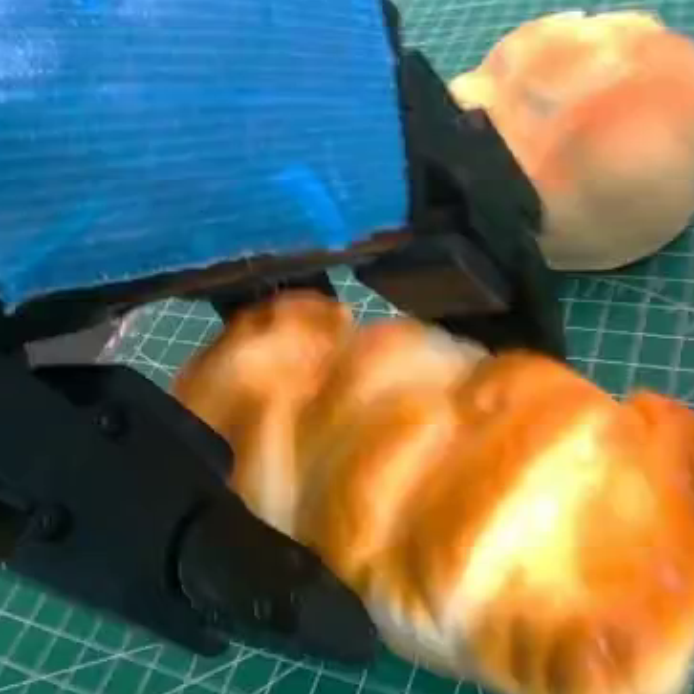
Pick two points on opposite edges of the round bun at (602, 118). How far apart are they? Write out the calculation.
True span ~ 6.7 cm
Opposite edges: (543, 16), (672, 239)
Span in pixels = sqrt((672 - 543)**2 + (239 - 16)**2) = 258 px
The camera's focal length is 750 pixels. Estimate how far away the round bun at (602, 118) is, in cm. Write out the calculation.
Depth = focal length * true span / span in pixels = 750 * 6.7 / 258 = 19.5 cm
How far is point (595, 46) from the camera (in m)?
0.183
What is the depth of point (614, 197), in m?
0.183
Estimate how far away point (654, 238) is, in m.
0.196
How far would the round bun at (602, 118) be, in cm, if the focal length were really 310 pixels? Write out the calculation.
Depth = focal length * true span / span in pixels = 310 * 6.7 / 258 = 8.1 cm
